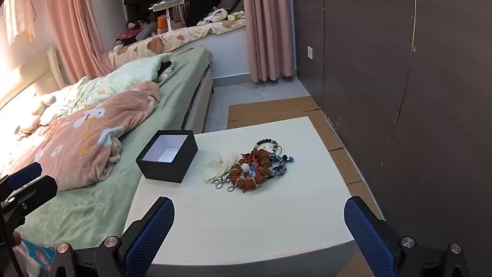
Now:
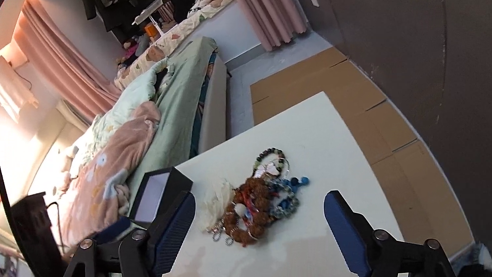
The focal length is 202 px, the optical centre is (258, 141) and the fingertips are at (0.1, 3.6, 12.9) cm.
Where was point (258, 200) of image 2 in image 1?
[262, 161]
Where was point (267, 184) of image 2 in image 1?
[268, 154]
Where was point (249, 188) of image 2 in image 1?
[255, 155]
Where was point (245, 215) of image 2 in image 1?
[248, 171]
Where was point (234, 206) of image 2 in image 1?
[240, 165]
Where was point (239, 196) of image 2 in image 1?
[245, 159]
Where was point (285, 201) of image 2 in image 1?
[276, 168]
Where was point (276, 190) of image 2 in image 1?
[273, 159]
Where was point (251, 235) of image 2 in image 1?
[255, 182]
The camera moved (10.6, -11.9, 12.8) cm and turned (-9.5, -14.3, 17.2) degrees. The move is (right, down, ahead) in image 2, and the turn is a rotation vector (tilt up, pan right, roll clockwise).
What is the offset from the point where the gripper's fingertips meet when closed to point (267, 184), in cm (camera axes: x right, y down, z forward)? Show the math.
Match in image 1: (268, 154)
Lens distortion: small
With the camera's turn undone = (268, 154) rotated by (9.5, 14.3, -17.2) degrees = (318, 109)
Shift in y = 109 - 184 = -75 px
Pixels from centre = 109 - 141 = -32 px
Depth = (focal length * move down - pixels from centre * move ahead) / shift = (202 * (-11.9) - (-32) * 12.8) / (-75) = (-2403.8 - (-409.6)) / (-75) = -1994.2 / (-75) = 26.6 cm
Right of the camera ~ 1.1 cm
Down from the camera ~ 5.8 cm
From the fingertips = (right, down, depth) - fingertips = (1.1, 5.8, 26.6) - (0.1, 3.6, 12.9) = (1.0, 2.2, 13.7) cm
Would closing now pinch that exact spot? no
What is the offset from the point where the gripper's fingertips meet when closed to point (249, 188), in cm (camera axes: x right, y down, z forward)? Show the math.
Match in image 1: (255, 155)
Lens distortion: small
With the camera's turn undone = (255, 155) rotated by (9.5, 14.3, -17.2) degrees = (305, 114)
Shift in y = 114 - 188 = -74 px
Pixels from centre = 114 - 141 = -27 px
Depth = (focal length * move down - pixels from centre * move ahead) / shift = (202 * (-11.9) - (-27) * 12.8) / (-74) = (-2403.8 - (-345.6)) / (-74) = -2058.2 / (-74) = 27.8 cm
Right of the camera ~ -1.3 cm
Down from the camera ~ 6.6 cm
From the fingertips = (right, down, depth) - fingertips = (-1.3, 6.6, 27.8) - (0.1, 3.6, 12.9) = (-1.4, 3.0, 14.9) cm
Would closing now pinch that exact spot? no
